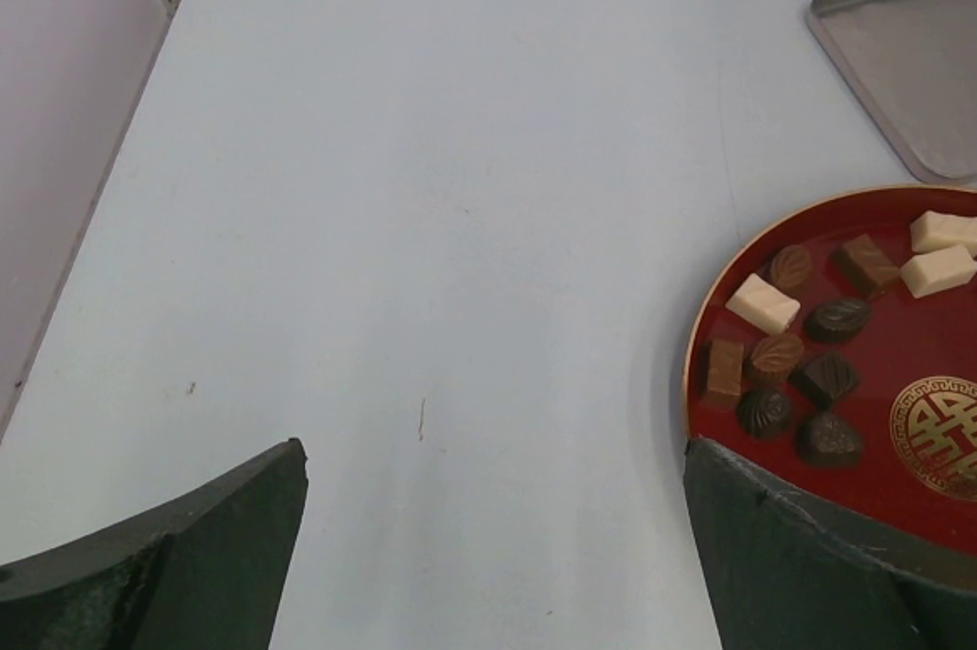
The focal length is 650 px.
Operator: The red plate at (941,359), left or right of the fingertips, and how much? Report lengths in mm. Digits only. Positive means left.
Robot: -251
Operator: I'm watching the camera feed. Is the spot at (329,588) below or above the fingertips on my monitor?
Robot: below
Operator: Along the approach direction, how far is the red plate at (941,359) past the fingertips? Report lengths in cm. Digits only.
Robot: 15.9
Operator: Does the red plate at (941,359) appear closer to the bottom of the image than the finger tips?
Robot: no
